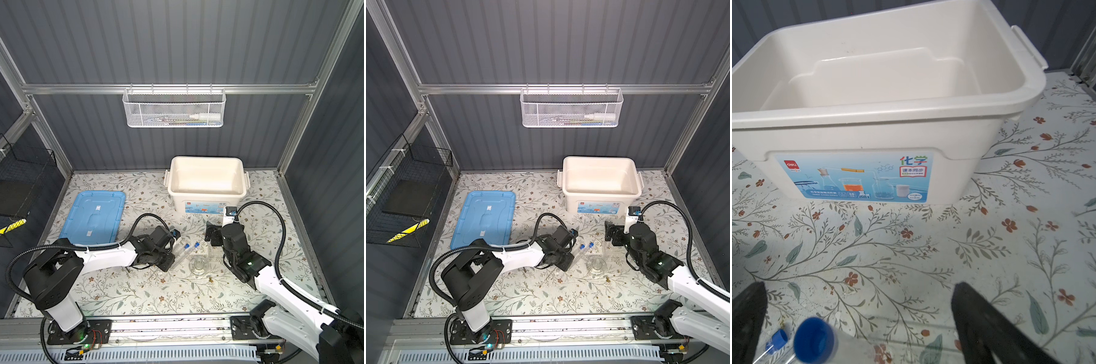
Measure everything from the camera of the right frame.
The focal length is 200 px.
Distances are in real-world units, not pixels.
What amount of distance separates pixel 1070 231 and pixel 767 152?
0.37m

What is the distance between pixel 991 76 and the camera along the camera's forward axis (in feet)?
0.77

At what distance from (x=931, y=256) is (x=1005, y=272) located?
0.258 feet

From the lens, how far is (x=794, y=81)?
326 millimetres

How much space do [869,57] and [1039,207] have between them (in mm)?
319

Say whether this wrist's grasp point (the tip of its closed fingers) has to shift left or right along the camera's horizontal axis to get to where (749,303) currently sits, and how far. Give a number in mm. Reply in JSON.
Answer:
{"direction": "left", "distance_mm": 35}

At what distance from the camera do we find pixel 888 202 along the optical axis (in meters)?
0.31

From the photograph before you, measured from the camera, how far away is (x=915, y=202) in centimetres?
29.2

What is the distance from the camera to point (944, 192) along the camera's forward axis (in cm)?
27.5

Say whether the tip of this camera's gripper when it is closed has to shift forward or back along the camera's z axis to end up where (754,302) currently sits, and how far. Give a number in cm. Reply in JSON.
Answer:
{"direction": "back", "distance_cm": 2.3}

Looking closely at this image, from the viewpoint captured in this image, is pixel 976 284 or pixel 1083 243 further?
pixel 1083 243

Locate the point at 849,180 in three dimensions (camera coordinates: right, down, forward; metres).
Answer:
(-0.083, -0.002, 0.247)

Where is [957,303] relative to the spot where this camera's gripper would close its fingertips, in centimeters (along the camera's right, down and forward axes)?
(4.5, 0.4, 1.2)

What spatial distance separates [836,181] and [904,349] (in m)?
0.18

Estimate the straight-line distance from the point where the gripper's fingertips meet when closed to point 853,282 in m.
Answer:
0.17

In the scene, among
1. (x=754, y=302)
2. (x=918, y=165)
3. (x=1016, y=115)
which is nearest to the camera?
(x=754, y=302)

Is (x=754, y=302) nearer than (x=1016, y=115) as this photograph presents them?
Yes

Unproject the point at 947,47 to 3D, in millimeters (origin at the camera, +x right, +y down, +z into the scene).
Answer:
(46, -193, 332)

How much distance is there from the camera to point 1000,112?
0.16m

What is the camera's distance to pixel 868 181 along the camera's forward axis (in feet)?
0.82

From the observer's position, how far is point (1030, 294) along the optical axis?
0.26 m

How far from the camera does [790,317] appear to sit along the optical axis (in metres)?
0.21

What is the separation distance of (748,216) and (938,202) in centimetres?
30.0

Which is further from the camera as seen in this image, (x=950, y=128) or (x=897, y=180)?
(x=897, y=180)

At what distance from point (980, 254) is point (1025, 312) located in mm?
61

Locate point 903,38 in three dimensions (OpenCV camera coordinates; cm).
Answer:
(-1.8, -20.7, 31.5)

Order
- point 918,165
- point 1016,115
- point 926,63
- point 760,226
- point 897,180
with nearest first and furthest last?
1. point 1016,115
2. point 918,165
3. point 897,180
4. point 760,226
5. point 926,63
